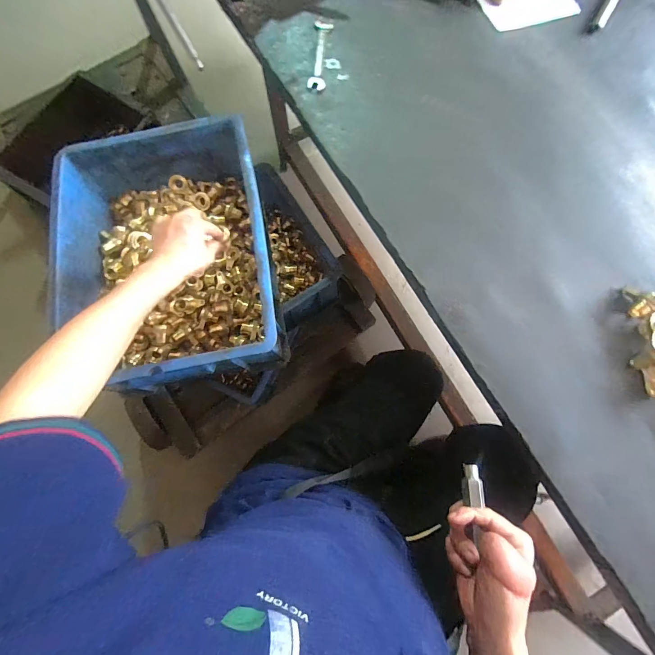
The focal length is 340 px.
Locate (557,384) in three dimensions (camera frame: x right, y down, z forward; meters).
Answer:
(0.281, 0.070, 0.416)

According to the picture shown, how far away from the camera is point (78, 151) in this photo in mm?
551

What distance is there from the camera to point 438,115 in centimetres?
51.0

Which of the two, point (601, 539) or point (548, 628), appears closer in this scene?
point (601, 539)

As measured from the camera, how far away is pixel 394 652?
0.214 metres

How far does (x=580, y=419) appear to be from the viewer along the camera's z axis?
0.405m

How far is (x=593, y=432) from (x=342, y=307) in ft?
1.969

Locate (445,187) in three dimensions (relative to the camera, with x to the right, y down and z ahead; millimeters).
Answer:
(168, -200, 484)

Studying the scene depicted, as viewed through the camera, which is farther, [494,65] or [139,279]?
[494,65]

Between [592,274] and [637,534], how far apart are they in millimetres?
307

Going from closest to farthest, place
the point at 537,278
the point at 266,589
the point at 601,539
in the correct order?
the point at 266,589 → the point at 601,539 → the point at 537,278

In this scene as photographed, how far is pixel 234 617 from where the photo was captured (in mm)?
181

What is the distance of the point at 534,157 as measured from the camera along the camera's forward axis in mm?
493

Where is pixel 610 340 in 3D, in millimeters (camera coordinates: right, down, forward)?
(360, 17, 433)

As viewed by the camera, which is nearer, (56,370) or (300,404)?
(56,370)

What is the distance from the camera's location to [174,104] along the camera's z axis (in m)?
1.073

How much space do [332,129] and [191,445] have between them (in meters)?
0.748

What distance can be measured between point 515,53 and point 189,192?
57.8 cm

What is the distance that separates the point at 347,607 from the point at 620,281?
498 millimetres

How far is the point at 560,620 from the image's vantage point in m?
0.928

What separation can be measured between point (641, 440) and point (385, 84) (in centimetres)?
59.6

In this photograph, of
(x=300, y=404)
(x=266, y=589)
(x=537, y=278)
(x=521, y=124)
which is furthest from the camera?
(x=300, y=404)

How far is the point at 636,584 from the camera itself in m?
0.360
